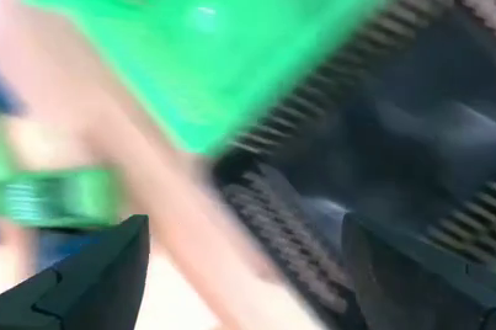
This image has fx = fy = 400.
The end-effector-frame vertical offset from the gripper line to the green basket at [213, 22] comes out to 2.1 inches up.
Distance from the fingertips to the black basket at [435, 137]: 5.6 inches.
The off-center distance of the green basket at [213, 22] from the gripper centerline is 0.4 inches to the left.
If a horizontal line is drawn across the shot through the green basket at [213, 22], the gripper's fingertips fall below it.
